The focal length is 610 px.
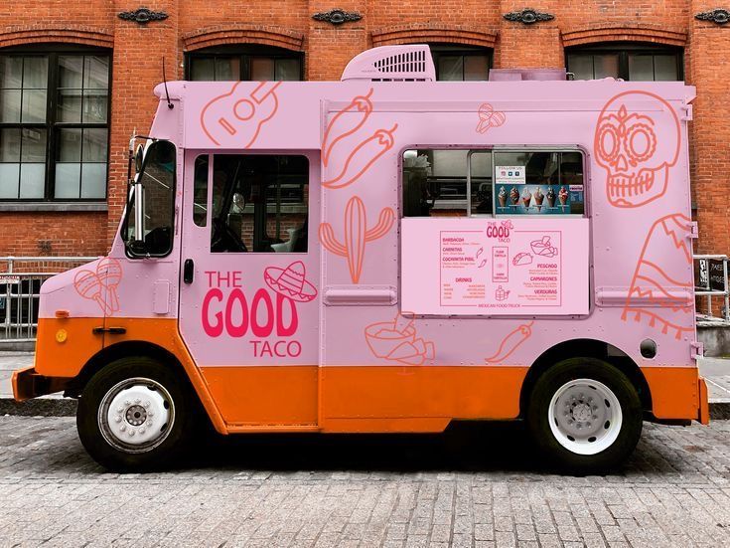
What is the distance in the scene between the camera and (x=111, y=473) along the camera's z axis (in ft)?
16.7

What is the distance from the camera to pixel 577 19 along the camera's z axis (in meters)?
12.0

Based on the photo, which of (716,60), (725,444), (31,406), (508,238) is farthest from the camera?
(716,60)

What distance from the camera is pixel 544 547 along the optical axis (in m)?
3.56

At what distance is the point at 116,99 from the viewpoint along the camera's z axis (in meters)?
11.9

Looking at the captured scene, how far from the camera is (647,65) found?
12.4 meters

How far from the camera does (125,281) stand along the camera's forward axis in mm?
5086

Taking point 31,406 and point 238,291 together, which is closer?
point 238,291

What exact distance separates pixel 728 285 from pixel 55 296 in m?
10.7

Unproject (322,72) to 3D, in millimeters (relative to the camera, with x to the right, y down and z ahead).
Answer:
(-826, -3899, 11828)

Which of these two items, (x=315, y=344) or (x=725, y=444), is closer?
(x=315, y=344)

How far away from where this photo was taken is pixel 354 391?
5004mm

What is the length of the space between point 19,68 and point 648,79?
12.8 meters

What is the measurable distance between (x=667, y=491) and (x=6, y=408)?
729 cm

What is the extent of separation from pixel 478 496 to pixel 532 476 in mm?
737

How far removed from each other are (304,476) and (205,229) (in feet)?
7.19

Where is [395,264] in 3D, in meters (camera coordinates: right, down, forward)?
(0.25, -0.08, 5.03)

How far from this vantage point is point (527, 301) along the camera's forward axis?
16.4 feet

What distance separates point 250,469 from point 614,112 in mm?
4261

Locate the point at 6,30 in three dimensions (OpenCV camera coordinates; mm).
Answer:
(-7166, -4864, 12227)

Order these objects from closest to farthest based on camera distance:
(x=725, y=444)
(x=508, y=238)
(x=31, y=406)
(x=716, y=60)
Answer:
1. (x=508, y=238)
2. (x=725, y=444)
3. (x=31, y=406)
4. (x=716, y=60)

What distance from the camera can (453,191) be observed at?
16.4 ft
